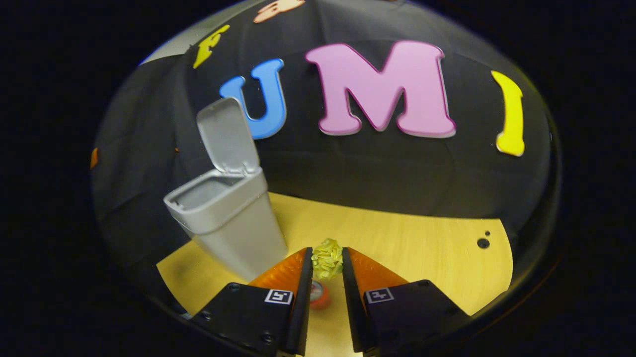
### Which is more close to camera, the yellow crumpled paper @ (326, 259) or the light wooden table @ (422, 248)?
yellow crumpled paper

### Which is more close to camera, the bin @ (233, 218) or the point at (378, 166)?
bin @ (233, 218)

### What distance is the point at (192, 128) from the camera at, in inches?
24.7

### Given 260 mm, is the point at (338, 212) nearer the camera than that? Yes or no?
No

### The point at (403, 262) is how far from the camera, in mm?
343

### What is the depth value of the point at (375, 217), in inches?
21.1

